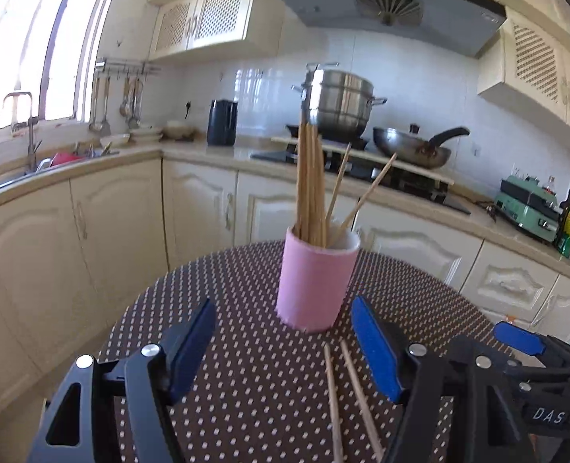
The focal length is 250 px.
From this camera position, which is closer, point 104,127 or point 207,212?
point 207,212

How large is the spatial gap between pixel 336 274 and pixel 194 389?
17.7cm

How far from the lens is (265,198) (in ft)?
2.558

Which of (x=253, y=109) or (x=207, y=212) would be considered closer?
(x=207, y=212)

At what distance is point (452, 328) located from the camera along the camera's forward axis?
281 millimetres

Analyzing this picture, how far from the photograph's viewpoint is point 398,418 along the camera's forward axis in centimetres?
16.5

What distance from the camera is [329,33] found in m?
0.945

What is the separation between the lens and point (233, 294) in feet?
1.022

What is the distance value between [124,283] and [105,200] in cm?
38.4

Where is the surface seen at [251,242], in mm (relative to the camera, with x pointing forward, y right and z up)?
(865, -118, -38)

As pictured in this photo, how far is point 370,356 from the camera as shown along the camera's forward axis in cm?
8.8

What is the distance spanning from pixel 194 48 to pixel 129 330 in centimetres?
131.8

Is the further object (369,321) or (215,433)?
(215,433)

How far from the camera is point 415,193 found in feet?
2.247

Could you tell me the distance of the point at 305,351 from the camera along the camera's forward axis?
0.789ft

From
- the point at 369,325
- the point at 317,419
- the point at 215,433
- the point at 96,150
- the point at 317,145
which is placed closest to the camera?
the point at 369,325

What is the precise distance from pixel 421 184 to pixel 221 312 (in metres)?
0.820

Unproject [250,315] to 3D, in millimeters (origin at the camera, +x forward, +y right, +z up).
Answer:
(281, -42, -101)

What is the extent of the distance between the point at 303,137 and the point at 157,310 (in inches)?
10.72

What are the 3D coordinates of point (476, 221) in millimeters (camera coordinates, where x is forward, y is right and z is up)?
(548, 553, 33)

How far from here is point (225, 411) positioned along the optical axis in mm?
164

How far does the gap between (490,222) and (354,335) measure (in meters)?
0.668

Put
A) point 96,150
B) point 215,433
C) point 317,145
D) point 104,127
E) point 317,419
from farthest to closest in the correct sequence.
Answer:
point 104,127 > point 96,150 > point 317,145 > point 317,419 > point 215,433
